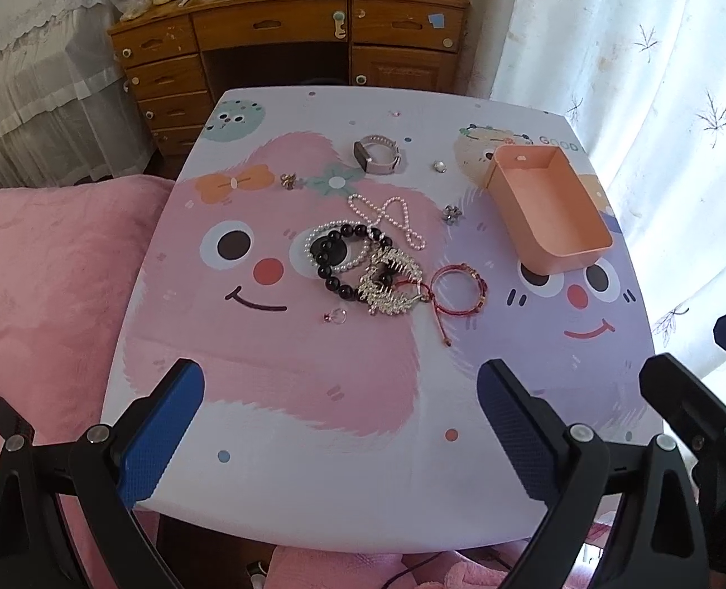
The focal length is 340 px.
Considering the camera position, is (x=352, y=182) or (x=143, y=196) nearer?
(x=352, y=182)

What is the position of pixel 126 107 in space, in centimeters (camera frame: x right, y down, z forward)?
(-94.4, -72.5, 97.1)

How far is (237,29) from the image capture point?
2.479 feet

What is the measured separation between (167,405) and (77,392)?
52.8 cm

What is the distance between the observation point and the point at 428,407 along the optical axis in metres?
0.312

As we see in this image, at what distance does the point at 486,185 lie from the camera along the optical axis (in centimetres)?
43.1

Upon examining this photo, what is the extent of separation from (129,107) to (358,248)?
1304 millimetres

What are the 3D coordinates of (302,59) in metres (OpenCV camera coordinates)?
(-0.191, -0.763, 0.914)

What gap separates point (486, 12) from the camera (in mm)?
616

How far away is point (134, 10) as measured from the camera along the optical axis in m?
0.642

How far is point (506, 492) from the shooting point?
27.5cm

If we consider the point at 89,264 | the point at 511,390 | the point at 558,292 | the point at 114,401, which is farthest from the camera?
the point at 89,264

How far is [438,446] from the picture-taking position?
0.973 feet

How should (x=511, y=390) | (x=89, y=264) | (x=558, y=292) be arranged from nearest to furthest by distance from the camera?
(x=511, y=390) < (x=558, y=292) < (x=89, y=264)

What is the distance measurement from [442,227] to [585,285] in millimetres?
206

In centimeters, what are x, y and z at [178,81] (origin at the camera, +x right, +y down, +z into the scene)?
(-64.9, -73.9, 90.3)

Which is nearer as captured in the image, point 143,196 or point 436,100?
point 436,100

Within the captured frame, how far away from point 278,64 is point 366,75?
1.014 ft

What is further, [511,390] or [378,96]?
[378,96]

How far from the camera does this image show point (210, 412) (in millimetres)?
298

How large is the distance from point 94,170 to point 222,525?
1.585m

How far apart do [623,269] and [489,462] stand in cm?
32.9

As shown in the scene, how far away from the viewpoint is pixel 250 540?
9.88 inches
